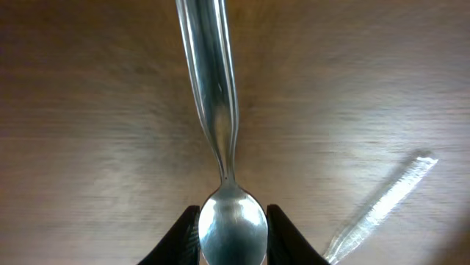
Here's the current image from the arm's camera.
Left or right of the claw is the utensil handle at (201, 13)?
left

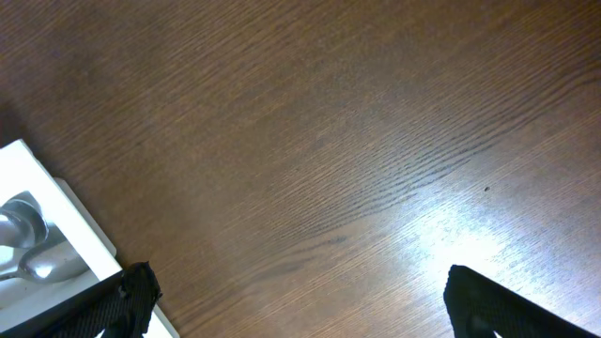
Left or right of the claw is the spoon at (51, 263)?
left

